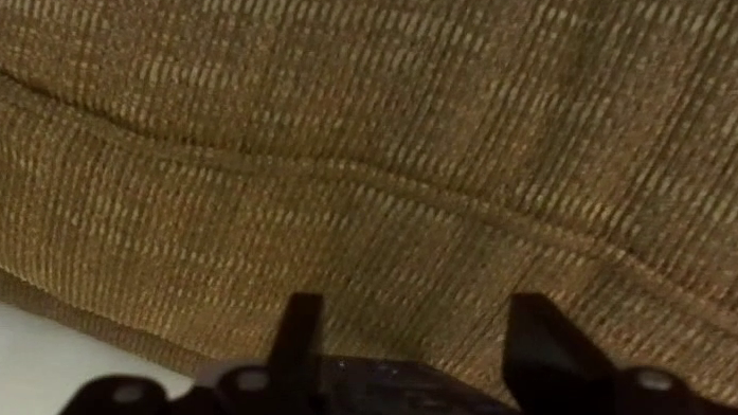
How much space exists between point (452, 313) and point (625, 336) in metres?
0.057

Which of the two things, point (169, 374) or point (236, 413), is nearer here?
point (236, 413)

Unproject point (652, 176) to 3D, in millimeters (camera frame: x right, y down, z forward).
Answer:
(87, -9, 256)

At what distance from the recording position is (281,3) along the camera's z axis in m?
0.245

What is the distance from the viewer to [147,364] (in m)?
0.411

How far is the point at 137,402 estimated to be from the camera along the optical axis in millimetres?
111

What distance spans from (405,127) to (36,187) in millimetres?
132

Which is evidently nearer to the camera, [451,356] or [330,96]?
[330,96]

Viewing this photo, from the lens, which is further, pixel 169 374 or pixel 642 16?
pixel 169 374

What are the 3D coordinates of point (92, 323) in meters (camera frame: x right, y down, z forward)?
(-0.146, 0.061, 0.393)

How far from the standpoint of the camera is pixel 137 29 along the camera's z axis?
9.73 inches

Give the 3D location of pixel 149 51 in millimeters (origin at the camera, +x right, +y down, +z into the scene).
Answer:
(-71, -51, 248)

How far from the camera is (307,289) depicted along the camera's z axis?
0.287 m

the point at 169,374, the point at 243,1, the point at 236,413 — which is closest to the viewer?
the point at 236,413

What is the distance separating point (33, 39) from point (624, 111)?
0.190 m

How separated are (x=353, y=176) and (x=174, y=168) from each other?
6.0 centimetres

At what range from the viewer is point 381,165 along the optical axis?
0.859ft

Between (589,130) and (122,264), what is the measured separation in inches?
6.62

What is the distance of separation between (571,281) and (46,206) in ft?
0.610

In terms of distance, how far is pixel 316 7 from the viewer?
245 mm

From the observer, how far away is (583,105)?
0.832 ft

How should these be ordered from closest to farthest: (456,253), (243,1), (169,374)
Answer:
1. (243,1)
2. (456,253)
3. (169,374)

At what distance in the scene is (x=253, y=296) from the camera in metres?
0.290
